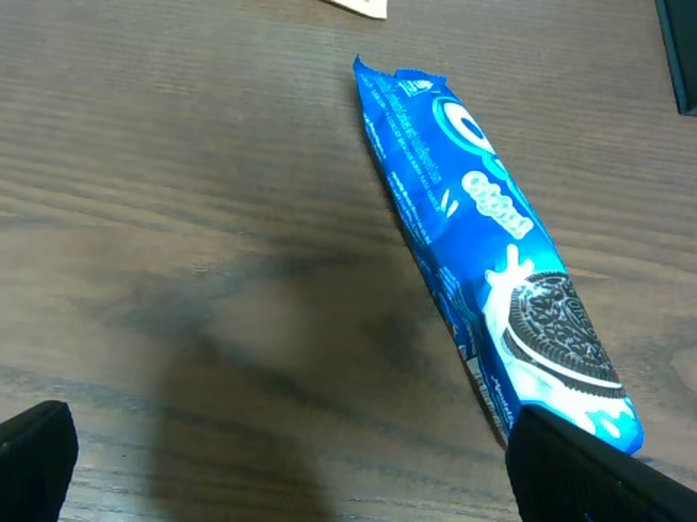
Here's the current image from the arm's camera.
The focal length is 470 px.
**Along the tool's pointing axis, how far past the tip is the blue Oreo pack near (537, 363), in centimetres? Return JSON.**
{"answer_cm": 5.4}

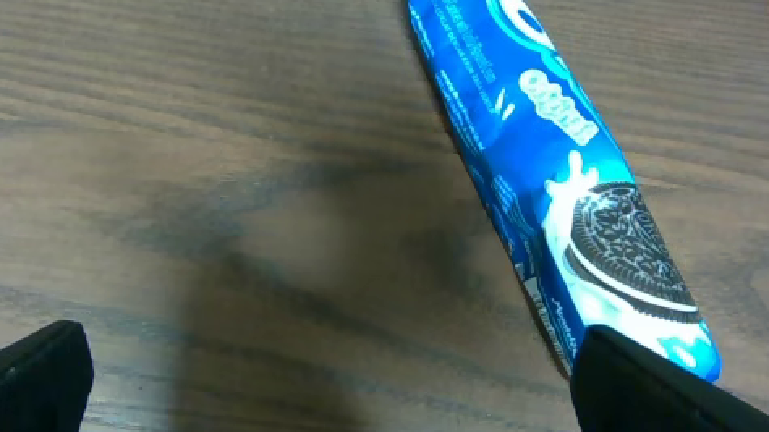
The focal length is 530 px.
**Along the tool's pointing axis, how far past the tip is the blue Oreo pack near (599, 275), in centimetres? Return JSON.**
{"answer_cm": 5.5}

